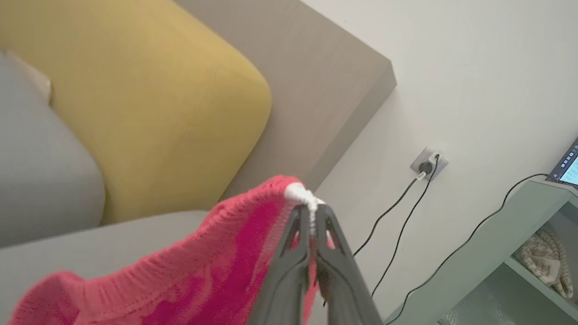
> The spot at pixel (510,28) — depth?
87.3 cm
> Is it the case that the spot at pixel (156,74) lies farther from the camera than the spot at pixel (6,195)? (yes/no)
yes
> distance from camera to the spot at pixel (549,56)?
82.6 cm
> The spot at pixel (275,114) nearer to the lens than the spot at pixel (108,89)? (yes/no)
no
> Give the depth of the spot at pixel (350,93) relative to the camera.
78.8 cm
